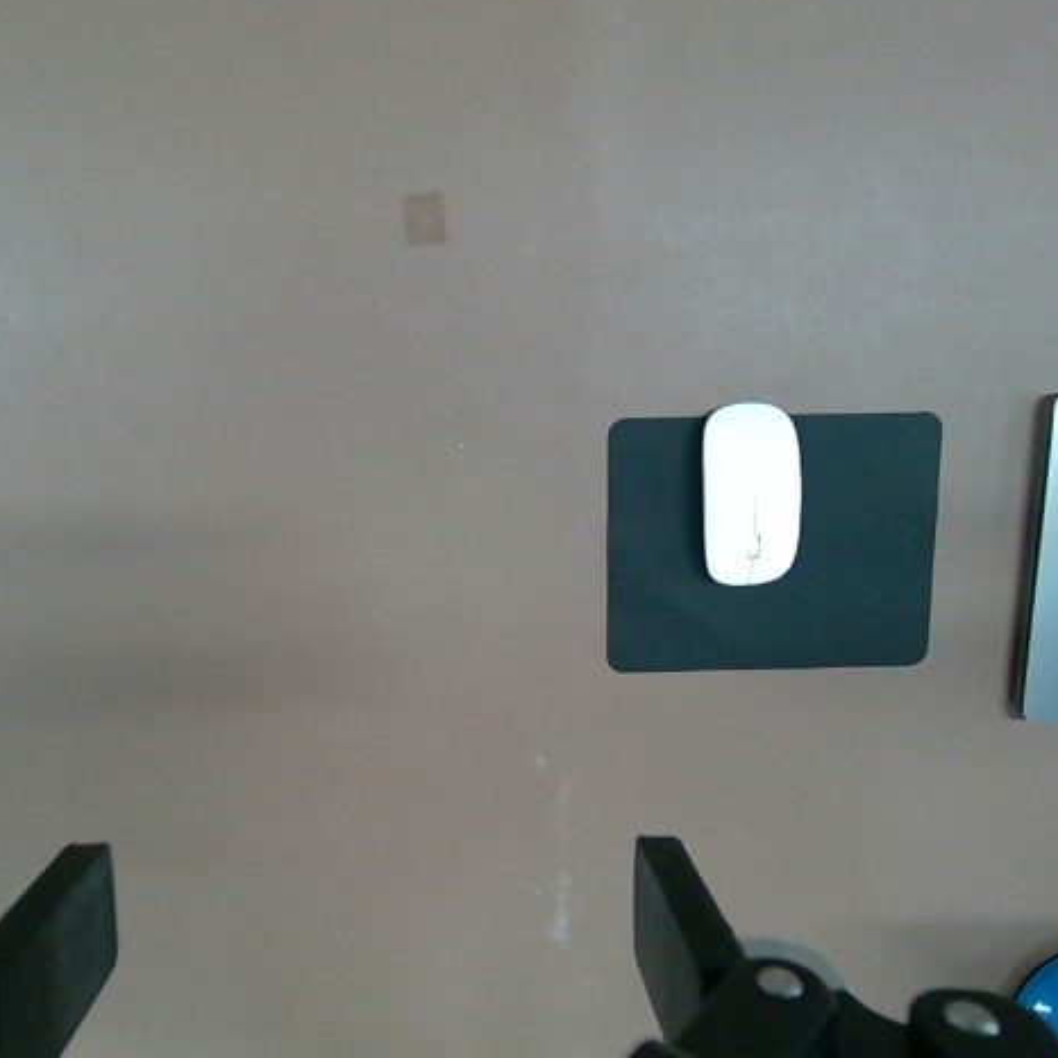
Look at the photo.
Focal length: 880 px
Grasp planning: width of the mouse at 752,446? 58 mm
how long is the mouse at 752,446 actually, not in the image 110 mm
The mouse at 752,446 is how far from the camera? 526 mm
